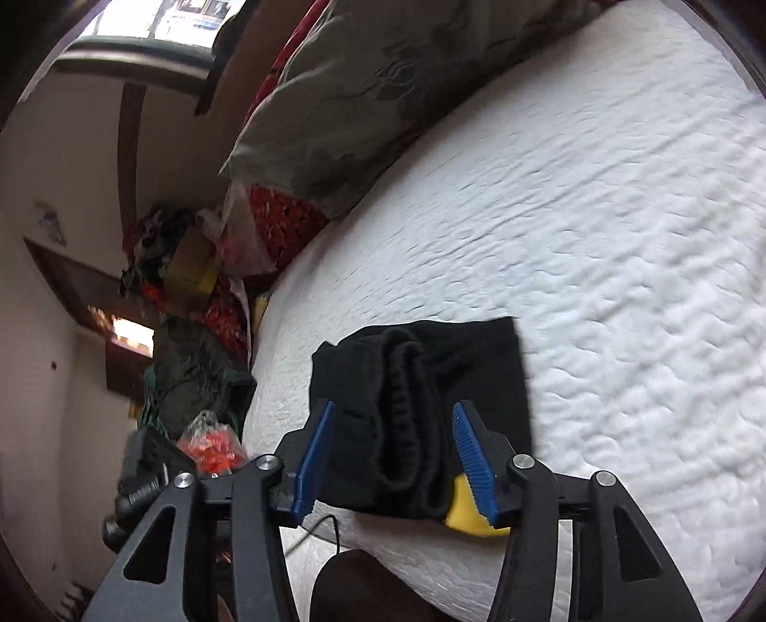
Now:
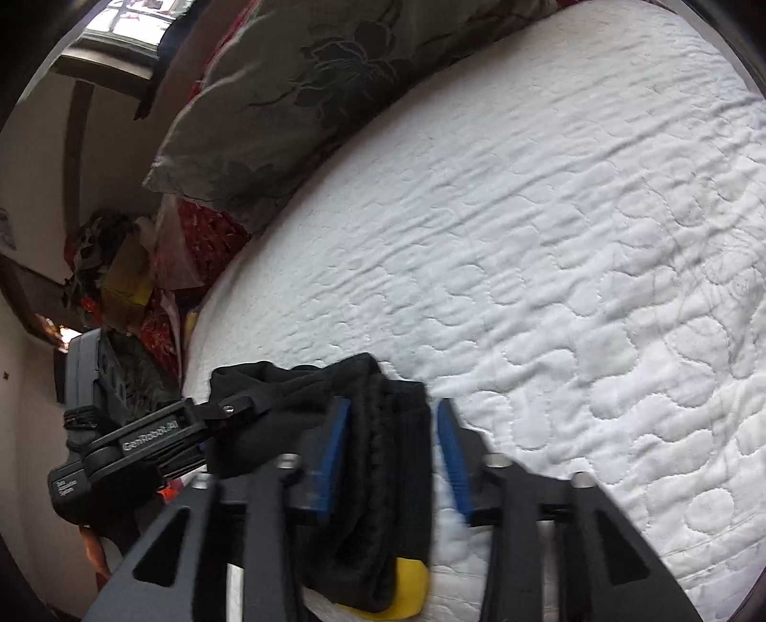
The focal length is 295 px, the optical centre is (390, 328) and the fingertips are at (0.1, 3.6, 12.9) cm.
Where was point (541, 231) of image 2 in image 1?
[615, 206]
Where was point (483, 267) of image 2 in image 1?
[577, 232]
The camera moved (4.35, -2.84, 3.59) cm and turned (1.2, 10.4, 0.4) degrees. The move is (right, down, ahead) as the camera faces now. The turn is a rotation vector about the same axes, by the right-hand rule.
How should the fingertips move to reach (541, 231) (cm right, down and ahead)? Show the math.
Match in image 1: (615, 206)
Lens distortion: too large to triangulate
Depth: about 12.0 cm
Right of the camera: about 7.1 cm
Down from the camera: about -4.6 cm
From the fingertips = (right, down, depth) - fingertips = (7.1, -4.6, 12.0) - (0.1, 3.6, 12.9) = (7.0, -8.2, -0.9) cm
Is that point where the fingertips would close? no
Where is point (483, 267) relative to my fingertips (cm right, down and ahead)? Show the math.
Match in image 1: (577, 232)
Lens distortion: too large to triangulate
Depth: about 13.7 cm
Right of the camera: about 4.6 cm
Down from the camera: about -3.0 cm
From the fingertips = (right, down, depth) - fingertips = (4.6, -3.0, 13.7) - (0.1, 3.6, 12.9) = (4.5, -6.6, 0.8) cm
Is that point where the fingertips would close? no
